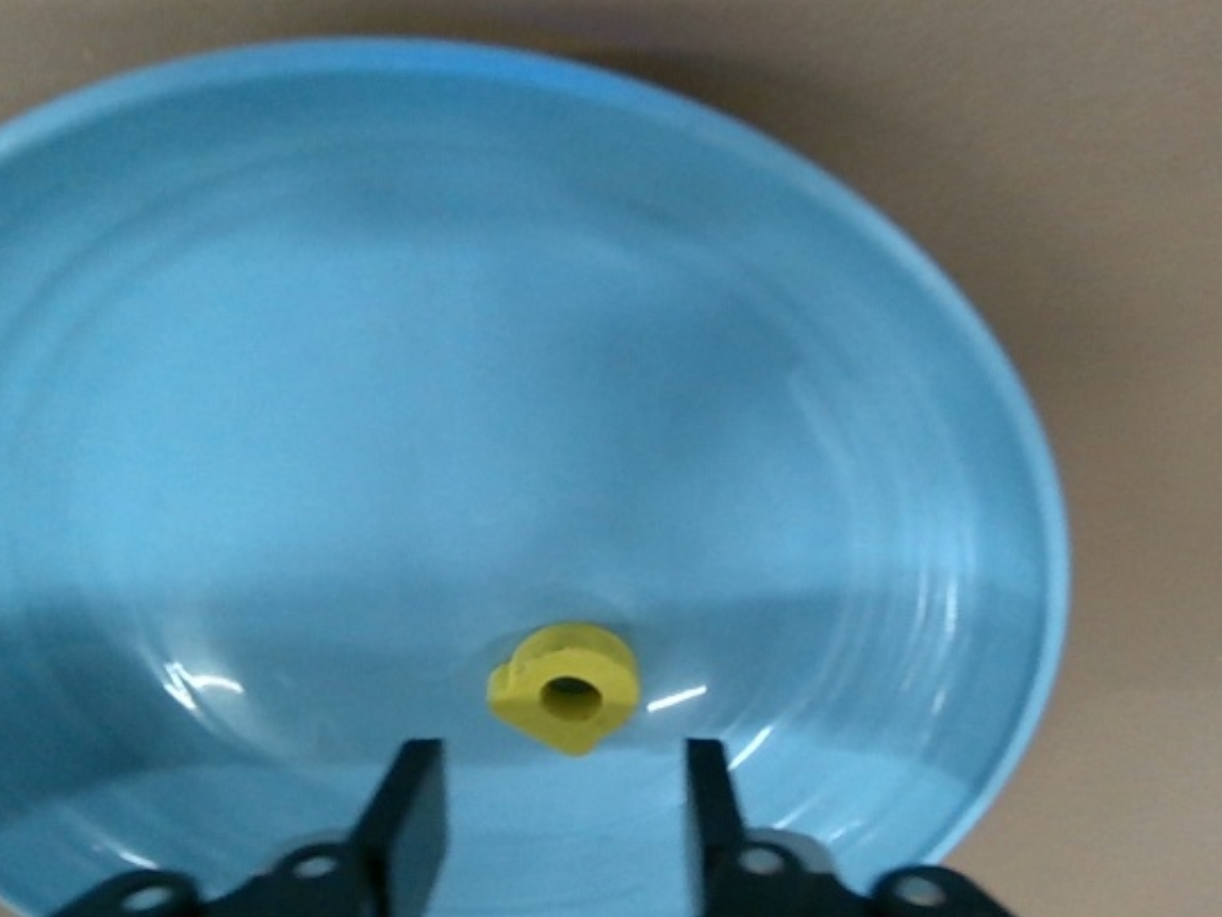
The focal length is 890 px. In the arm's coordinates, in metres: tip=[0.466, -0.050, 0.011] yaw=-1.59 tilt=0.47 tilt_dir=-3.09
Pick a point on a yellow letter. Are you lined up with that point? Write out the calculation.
Yellow letter: at (560, 688)
Spot straight below the gripper: (562, 735)
Error right in the image ~ 0.000 m
Error up in the image ~ 0.017 m
Image right, in the arm's axes = (cos(yaw), sin(yaw)) = (cos(-1.59), sin(-1.59)) = (-0.019, -1.000)
Image up, in the arm's axes = (-sin(yaw), cos(yaw)) = (1.000, -0.019)
Move = error right * image right + error up * image up = 0.000 * (-0.019, -1.000) + 0.017 * (1.000, -0.019) = (0.017, 0.000) m
Target = tip + move = (0.466, -0.050) + (0.017, 0.000) = (0.483, -0.050) m
Length of the move = sqrt(0.017**2 + 0.000**2) = 0.017 m
Lined up (within 0.02 m)? 0.017 < 0.02, so yes
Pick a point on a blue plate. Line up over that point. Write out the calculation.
Blue plate: at (155, 308)
Spot straight below the gripper: (562, 735)
Error right in the image ~ -0.056 m
Error up in the image ~ 0.091 m
Image right, in the arm's axes = (cos(yaw), sin(yaw)) = (cos(-1.59), sin(-1.59)) = (-0.019, -1.000)
Image up, in the arm's axes = (-sin(yaw), cos(yaw)) = (1.000, -0.019)
Move = error right * image right + error up * image up = -0.056 * (-0.019, -1.000) + 0.091 * (1.000, -0.019) = (0.092, 0.054) m
Target = tip + move = (0.466, -0.050) + (0.092, 0.054) = (0.558, 0.004) m
Length of the move = sqrt(0.092**2 + 0.054**2) = 0.107 m
Lined up before moving (within 0.02 m)? 0.107 >= 0.02, so no
